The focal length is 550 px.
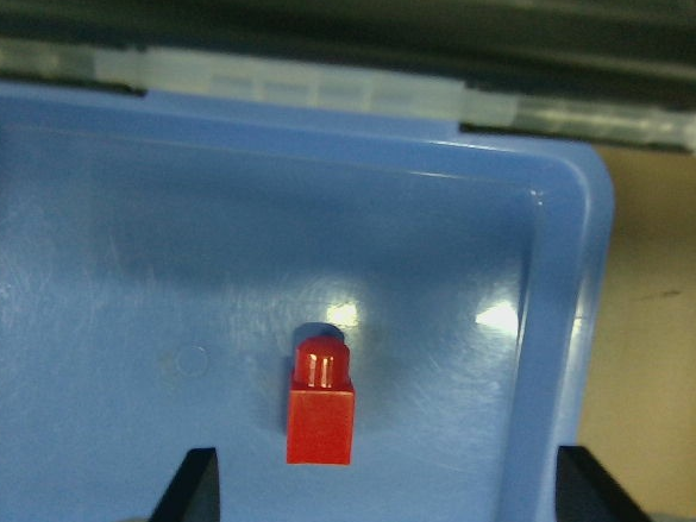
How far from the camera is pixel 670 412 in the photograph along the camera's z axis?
312 millimetres

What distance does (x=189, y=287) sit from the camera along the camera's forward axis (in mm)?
278

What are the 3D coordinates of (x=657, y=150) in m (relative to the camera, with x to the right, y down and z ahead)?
(0.071, -0.026, 0.126)

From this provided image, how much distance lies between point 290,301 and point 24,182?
0.141 m

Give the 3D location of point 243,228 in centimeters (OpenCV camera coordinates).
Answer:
(-5.3, -1.6, 27.7)

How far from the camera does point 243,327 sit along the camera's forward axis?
28.4 centimetres

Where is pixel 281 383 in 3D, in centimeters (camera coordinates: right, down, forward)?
(-3.5, 6.4, 29.0)

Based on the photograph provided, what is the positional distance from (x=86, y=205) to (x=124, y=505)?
0.517ft

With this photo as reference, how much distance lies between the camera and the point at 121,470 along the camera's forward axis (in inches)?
11.29

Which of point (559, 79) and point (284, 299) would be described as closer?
point (559, 79)

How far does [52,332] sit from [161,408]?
0.066 meters

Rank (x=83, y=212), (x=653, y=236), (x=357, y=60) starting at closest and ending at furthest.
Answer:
(x=357, y=60), (x=83, y=212), (x=653, y=236)

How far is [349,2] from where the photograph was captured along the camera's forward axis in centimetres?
10.1

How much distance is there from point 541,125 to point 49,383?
265 millimetres

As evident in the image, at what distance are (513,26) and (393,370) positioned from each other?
0.709ft

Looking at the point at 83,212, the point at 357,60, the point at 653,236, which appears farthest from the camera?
the point at 653,236

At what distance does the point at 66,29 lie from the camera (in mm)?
99

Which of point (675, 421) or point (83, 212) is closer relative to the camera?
point (83, 212)

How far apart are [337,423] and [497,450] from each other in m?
0.101

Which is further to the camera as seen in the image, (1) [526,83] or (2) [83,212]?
(2) [83,212]

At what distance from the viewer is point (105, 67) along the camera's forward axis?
0.351 ft

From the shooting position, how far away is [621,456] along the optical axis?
1.026 ft

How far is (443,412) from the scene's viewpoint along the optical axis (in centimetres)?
29.9
